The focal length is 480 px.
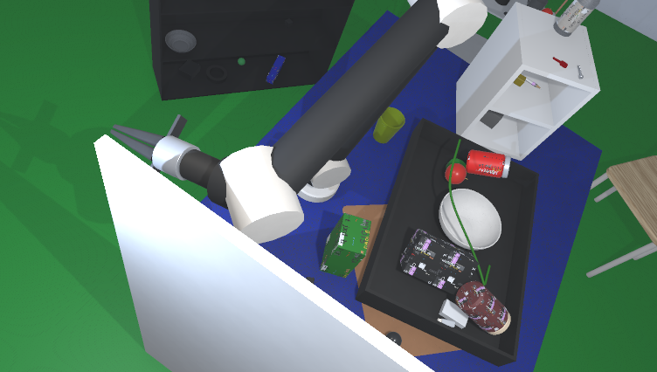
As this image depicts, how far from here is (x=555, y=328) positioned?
7.672 feet

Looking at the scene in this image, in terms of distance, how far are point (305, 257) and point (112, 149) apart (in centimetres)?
64.8

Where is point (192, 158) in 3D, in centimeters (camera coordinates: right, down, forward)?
(-21.4, -4.3, 74.8)

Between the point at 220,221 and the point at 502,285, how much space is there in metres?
0.953

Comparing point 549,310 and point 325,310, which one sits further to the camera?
point 549,310

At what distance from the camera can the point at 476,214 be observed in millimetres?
1397

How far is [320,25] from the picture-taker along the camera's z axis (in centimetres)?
255.2

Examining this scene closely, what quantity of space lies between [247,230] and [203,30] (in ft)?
6.196

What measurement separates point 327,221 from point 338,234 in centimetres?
17.6

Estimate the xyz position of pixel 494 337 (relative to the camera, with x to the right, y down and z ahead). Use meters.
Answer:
(0.429, 0.392, 1.233)

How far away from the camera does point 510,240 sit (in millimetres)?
1404

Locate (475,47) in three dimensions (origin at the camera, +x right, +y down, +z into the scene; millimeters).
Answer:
(845, -795, 2744)

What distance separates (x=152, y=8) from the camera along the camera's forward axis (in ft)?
6.767

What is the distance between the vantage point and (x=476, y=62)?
1.564 m

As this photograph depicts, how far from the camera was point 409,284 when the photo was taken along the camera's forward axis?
4.074ft

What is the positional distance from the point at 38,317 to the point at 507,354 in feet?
5.333

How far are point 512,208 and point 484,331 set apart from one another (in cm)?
42.0

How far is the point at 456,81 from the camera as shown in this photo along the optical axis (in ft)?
5.571

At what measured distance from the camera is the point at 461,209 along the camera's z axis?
4.595 ft
